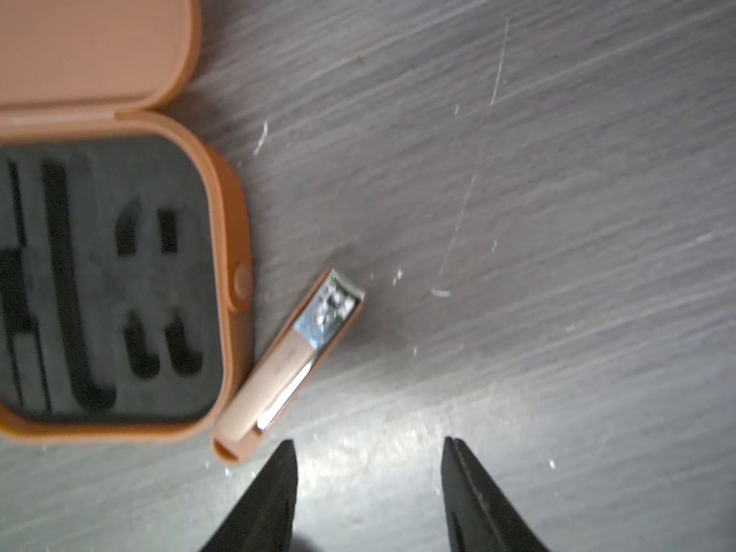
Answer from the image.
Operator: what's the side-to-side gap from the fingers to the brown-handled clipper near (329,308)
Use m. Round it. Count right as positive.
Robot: -0.02
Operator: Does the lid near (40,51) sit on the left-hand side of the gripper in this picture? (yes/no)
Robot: Yes.
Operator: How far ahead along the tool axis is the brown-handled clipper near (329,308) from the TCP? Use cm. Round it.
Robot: 4
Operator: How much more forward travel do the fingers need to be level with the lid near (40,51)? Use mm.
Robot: 79
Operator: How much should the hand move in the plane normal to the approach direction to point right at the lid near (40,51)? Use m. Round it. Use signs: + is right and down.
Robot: (-0.13, -0.11)
